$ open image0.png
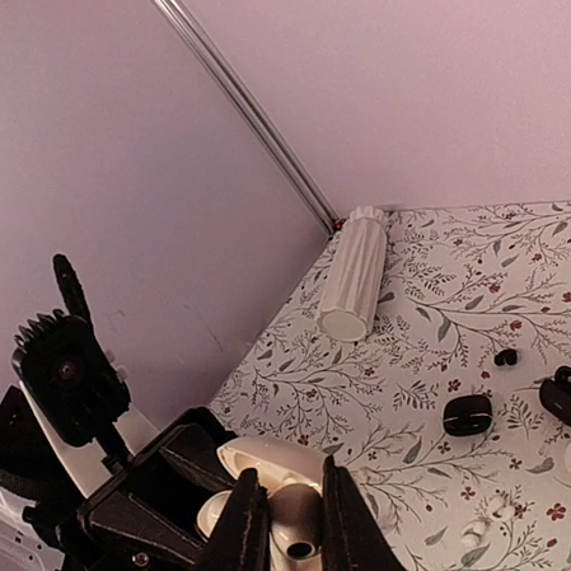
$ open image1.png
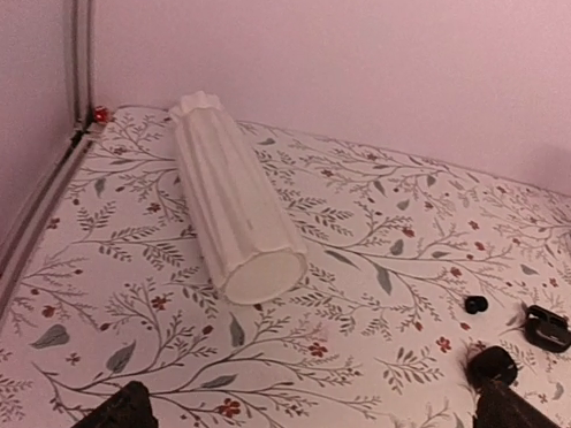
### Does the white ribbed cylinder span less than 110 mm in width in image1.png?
yes

